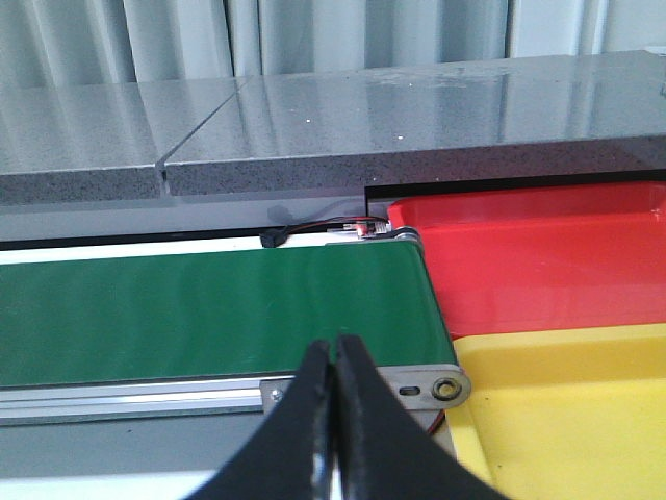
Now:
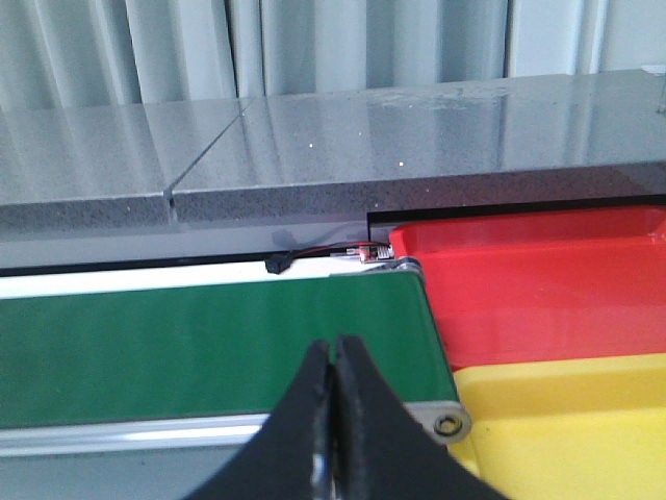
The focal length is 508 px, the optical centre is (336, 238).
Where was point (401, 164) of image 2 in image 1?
[400, 137]
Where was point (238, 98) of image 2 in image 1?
[235, 77]
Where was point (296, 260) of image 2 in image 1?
[292, 236]
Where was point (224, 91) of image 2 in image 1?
[220, 71]
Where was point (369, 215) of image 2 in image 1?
[367, 189]
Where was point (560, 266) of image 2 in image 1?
[561, 241]
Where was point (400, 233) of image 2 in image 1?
[398, 208]
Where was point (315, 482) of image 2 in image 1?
on the gripper
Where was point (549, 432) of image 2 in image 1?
[551, 402]
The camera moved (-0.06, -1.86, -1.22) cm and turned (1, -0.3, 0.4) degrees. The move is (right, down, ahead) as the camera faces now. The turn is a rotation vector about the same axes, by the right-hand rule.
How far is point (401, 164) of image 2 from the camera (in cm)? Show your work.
Same point in image 1: (400, 137)
Lens distortion: small
Corrected for the turn = (400, 137) rotated by (-1, 0.3, -0.4) degrees = (402, 146)
Disparity in y = 146 - 164 = -18 px
Pixels from centre = 146 - 238 = -92 px
Depth = (focal length × move down - pixels from centre × move ahead) / disparity = (508 × (-1.86) - (-92) × (-1.22)) / (-18) = (-944.88 - 112.24) / (-18) = -1057.12 / (-18) = 58.7 cm
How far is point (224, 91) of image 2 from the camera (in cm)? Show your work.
Same point in image 1: (220, 71)
Lens distortion: small
Corrected for the turn = (220, 71) rotated by (-1, 0.3, -0.4) degrees = (222, 82)
Disparity in y = 82 - 91 = -9 px, too small to triangulate
Depth ≈ 111.0 cm
